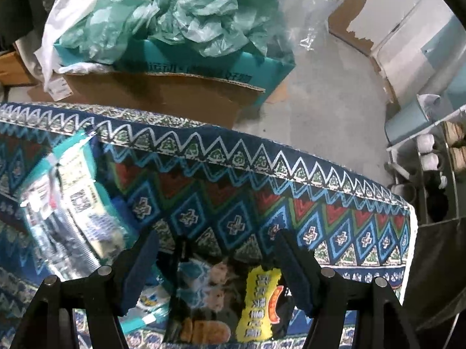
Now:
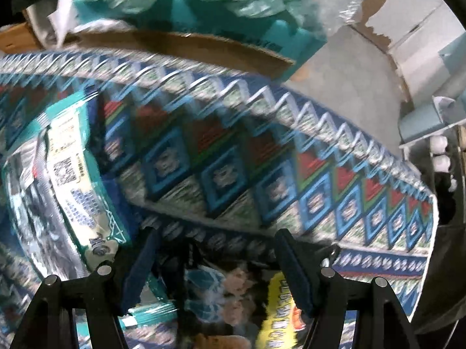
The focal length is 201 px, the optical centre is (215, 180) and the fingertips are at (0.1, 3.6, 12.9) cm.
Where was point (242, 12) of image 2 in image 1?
[207, 52]
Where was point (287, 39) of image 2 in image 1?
[255, 69]
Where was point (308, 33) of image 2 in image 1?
[275, 61]
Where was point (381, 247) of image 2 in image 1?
[350, 264]
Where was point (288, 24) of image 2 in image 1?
[253, 55]
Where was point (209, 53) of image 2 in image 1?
[185, 87]
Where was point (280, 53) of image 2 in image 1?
[250, 82]
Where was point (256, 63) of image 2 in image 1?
[230, 93]
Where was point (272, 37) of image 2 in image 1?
[240, 69]
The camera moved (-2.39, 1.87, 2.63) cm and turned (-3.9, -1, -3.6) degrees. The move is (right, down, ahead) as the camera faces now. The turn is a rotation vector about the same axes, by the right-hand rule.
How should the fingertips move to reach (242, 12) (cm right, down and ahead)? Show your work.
Same point in image 1: (207, 52)
Lens distortion: too large to triangulate
Depth by eye ≈ 14.6 cm
Right of the camera ≈ 2.7 cm
Down from the camera ≈ -16.7 cm
Offset = (right, down, depth) - fingertips = (2.7, -16.7, 14.6) - (0.1, 3.6, 12.9) = (2.6, -20.3, 1.7) cm
Is that point where the fingertips would close? no
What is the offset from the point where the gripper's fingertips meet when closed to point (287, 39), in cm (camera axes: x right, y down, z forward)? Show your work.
Same point in image 1: (255, 69)
Lens distortion: too large to triangulate
Depth by eye ≈ 20.0 cm
Right of the camera ≈ 9.3 cm
Down from the camera ≈ -18.2 cm
Offset = (right, down, depth) - fingertips = (9.3, -18.2, 20.0) - (0.1, 3.6, 12.9) = (9.2, -21.8, 7.1) cm
Is that point where the fingertips would close? no
